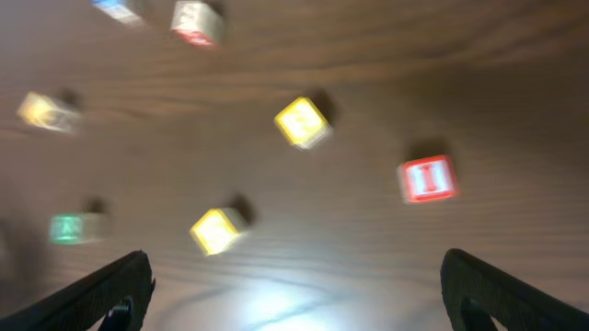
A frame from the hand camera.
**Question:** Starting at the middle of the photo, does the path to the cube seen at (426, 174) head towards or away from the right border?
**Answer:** Towards.

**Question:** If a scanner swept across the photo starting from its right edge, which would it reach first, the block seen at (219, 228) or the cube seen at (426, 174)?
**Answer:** The cube.

